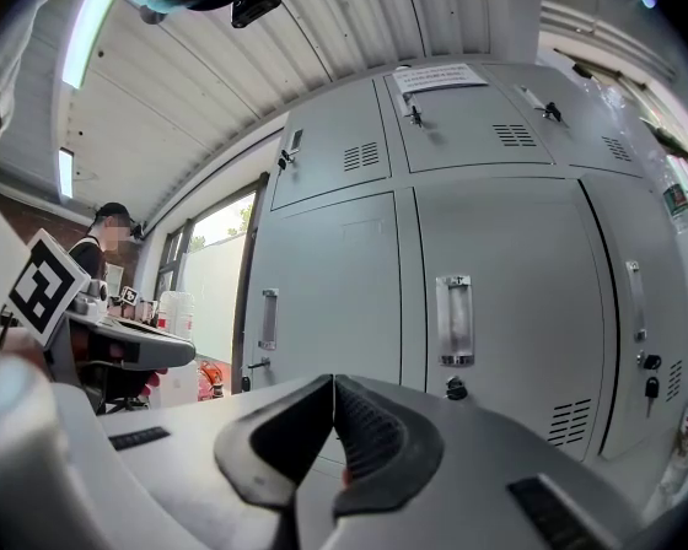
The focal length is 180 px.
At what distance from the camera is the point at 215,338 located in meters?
1.529

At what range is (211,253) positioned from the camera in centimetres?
185.8

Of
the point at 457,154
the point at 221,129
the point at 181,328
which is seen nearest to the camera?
the point at 457,154

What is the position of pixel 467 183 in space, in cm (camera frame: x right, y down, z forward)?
(18.2, -13.5, 23.3)

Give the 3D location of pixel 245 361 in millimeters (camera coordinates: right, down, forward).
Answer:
(-187, 163, 306)

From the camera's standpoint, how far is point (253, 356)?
30.0 cm

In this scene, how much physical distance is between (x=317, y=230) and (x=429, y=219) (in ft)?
0.584

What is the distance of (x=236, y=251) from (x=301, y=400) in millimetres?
1907

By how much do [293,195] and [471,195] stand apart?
32.1 cm

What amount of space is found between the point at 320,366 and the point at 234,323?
1.322 meters

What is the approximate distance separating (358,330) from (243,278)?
139.0 centimetres

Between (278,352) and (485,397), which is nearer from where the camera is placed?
(485,397)

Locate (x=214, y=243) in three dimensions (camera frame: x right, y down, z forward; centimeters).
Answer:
(-149.6, -37.6, 187.9)

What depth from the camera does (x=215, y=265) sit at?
176.7 cm

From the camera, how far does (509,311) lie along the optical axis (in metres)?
0.177

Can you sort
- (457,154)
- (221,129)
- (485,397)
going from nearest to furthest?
(485,397) < (457,154) < (221,129)

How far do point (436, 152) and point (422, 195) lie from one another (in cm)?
9.5

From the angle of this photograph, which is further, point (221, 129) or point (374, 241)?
point (221, 129)

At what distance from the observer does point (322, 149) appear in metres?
0.371

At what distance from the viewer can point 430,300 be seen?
21.7cm

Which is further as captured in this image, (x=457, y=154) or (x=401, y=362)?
(x=457, y=154)

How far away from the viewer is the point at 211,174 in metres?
1.666

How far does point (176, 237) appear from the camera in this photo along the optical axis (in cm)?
251.3
